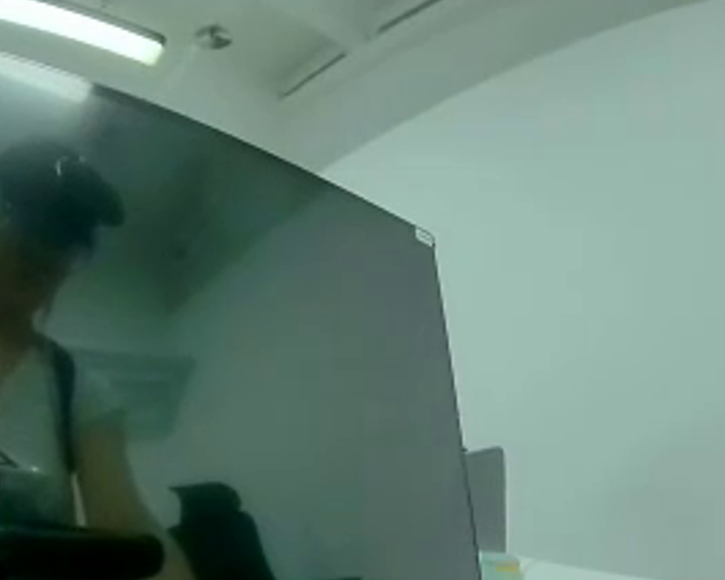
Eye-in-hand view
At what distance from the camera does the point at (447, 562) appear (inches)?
9.2
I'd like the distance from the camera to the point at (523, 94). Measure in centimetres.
169.4
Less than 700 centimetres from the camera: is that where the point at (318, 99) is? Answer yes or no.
Yes
